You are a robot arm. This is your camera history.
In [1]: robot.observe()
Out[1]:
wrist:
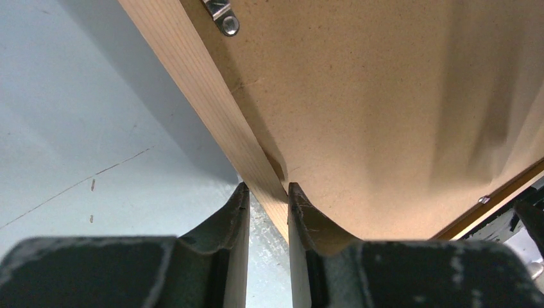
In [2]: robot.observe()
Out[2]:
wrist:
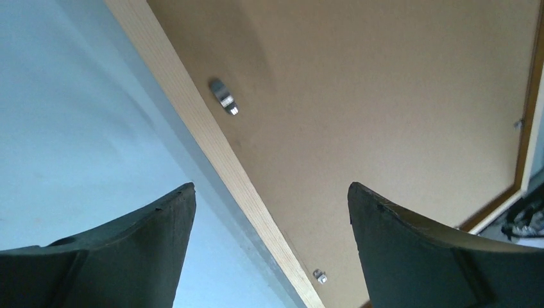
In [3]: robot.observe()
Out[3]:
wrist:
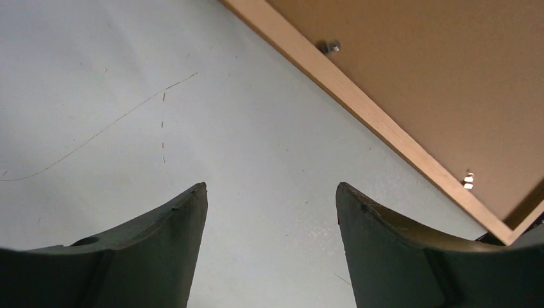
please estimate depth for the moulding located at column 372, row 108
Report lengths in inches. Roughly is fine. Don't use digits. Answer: Nine inches
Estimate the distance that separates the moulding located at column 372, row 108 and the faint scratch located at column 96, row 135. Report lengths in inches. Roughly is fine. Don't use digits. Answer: Eight inches
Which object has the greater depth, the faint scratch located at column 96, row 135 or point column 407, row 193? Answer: Point column 407, row 193
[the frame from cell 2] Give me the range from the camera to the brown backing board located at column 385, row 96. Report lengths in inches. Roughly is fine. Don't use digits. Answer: Eight inches
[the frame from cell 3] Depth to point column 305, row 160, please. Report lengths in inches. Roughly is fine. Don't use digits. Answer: Nine inches
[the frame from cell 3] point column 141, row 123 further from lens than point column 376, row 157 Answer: Nope
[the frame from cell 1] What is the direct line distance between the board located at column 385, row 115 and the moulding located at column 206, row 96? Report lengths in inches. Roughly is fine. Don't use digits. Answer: Four inches
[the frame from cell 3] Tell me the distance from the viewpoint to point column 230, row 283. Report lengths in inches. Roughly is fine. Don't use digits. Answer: Ten inches
